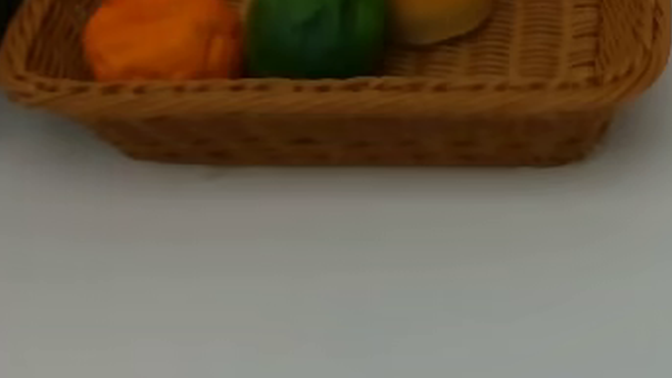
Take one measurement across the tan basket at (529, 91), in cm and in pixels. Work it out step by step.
True size ≈ 28.8 cm
Edge pixels: (22, 8), (669, 8)
Size in the image = 669 - 22 = 647 px
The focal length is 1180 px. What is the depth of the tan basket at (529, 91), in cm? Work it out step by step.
Distance from the camera = focal length * true size / size in the image = 1180 * 28.8 / 647 = 52.5 cm
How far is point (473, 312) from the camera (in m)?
0.486
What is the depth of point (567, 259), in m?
0.503
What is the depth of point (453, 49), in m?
0.590
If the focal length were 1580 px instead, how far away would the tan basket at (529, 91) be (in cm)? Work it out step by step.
Distance from the camera = focal length * true size / size in the image = 1580 * 28.8 / 647 = 70.3 cm
